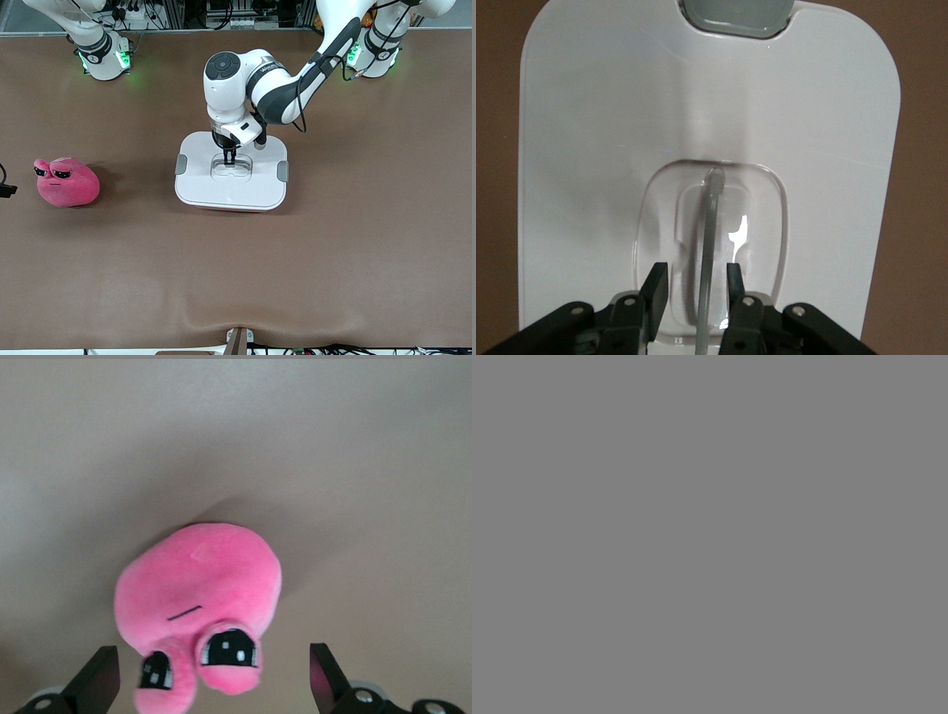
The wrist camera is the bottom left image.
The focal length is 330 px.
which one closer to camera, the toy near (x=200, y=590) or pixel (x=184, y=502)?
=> the toy near (x=200, y=590)
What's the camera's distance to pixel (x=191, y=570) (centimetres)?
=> approximately 31.5 cm
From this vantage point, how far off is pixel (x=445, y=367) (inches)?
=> approximately 14.8 in
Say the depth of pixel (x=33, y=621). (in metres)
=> approximately 0.440 m
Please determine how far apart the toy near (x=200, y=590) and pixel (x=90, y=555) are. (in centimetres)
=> approximately 19.1 cm
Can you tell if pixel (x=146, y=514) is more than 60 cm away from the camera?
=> nope
